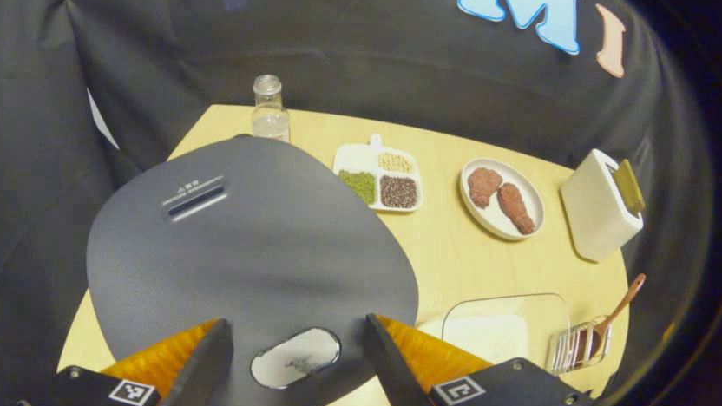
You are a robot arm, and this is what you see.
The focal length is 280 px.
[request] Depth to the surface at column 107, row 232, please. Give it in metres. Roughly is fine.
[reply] 0.15 metres or so.
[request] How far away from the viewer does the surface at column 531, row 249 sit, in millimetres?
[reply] Roughly 510 millimetres from the viewpoint.
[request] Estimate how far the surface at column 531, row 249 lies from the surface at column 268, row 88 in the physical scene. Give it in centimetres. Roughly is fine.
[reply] approx 60 centimetres
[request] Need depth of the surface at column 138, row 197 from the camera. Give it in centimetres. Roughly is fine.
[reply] 17 centimetres or so.
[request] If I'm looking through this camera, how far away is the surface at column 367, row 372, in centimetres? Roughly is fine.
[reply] Close to 15 centimetres.
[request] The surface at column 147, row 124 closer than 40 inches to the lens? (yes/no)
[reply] Yes.
